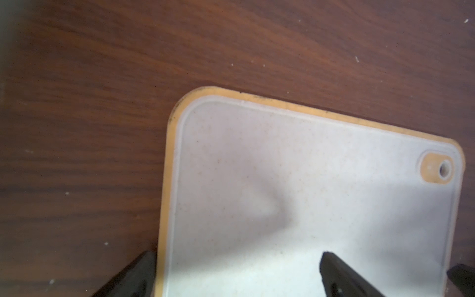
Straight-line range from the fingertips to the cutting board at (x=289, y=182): 5 cm.
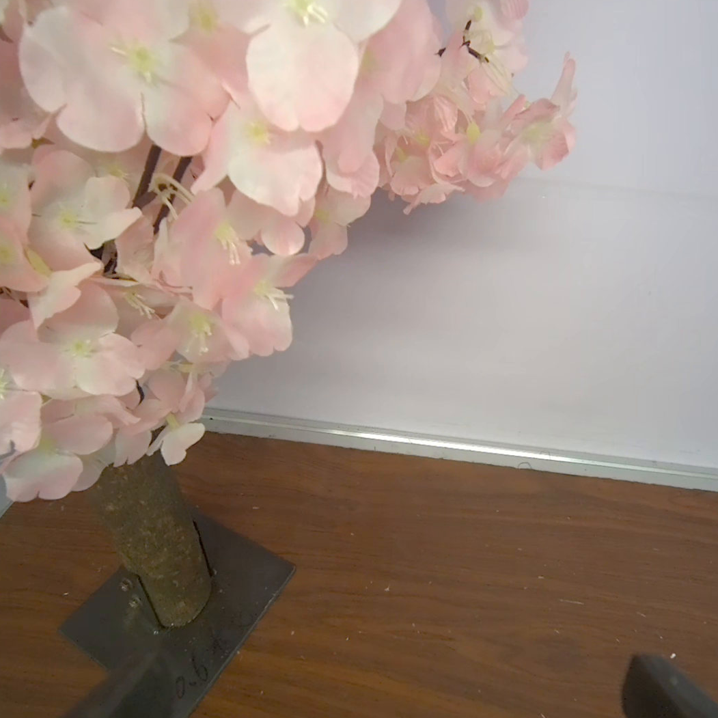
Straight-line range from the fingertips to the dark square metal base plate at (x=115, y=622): 39 cm.
